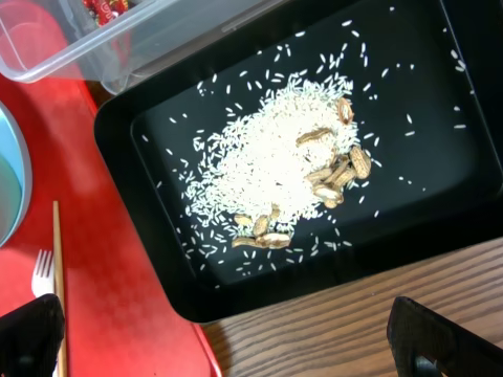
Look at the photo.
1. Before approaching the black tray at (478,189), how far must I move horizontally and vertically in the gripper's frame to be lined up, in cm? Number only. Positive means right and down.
18.0, 2.9
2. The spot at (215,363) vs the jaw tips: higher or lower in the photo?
lower
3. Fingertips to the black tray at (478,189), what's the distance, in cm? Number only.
23.4
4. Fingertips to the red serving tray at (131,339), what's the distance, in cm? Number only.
27.5
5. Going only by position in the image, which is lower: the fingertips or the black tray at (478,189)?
the fingertips
